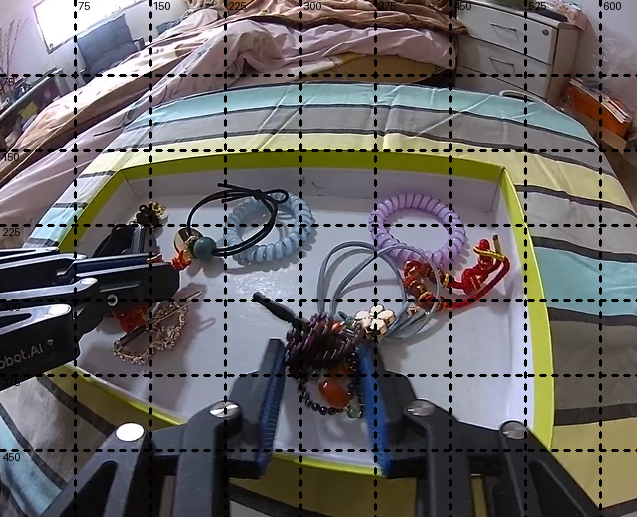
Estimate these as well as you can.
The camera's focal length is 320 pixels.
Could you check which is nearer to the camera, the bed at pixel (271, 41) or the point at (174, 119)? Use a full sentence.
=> Between the bed at pixel (271, 41) and the point at (174, 119), the one closer to the camera is the point at (174, 119).
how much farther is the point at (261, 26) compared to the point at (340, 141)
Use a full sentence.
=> In this image, the point at (261, 26) is behind the point at (340, 141) by roughly 43 centimeters.
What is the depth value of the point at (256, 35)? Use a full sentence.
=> Looking through the camera, the point at (256, 35) is about 63 centimeters away.
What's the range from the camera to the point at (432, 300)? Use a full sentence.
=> Measured from the camera, the point at (432, 300) is 13 centimeters away.
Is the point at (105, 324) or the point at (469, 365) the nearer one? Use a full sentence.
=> Between the point at (105, 324) and the point at (469, 365), the one closer to the camera is the point at (469, 365).
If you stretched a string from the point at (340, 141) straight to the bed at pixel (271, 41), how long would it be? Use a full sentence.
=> The distance separating the point at (340, 141) and the bed at pixel (271, 41) is roughly 66 centimeters.
